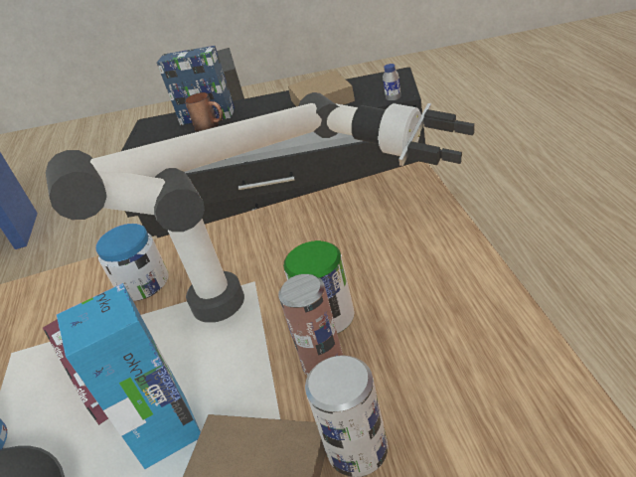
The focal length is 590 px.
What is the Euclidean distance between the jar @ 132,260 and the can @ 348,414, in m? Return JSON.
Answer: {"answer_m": 0.460}
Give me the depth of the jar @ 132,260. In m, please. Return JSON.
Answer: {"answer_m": 0.865}
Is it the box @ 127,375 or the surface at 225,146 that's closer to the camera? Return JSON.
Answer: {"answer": "box @ 127,375"}
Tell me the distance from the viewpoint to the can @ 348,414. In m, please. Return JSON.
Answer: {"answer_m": 0.542}
